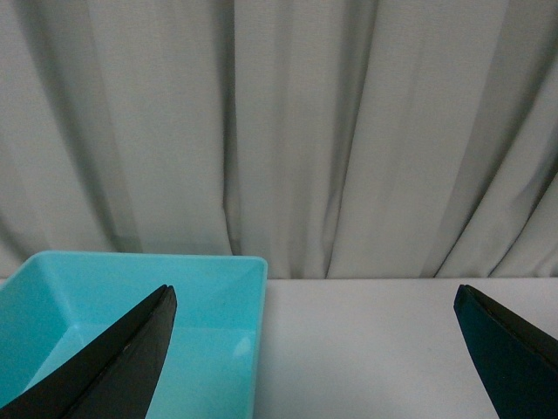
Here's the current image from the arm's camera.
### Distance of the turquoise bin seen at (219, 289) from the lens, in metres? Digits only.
0.373

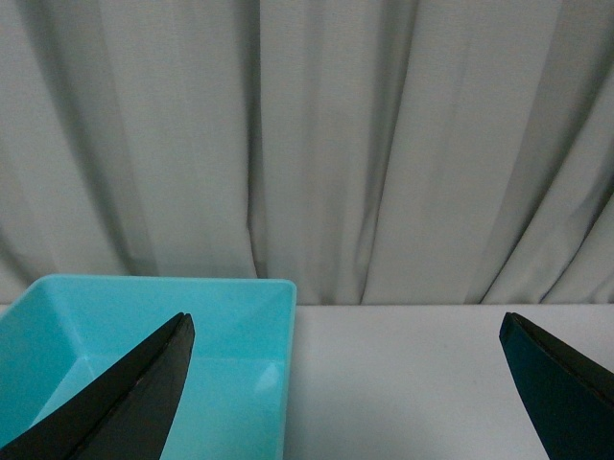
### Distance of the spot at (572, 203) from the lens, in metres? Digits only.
0.390

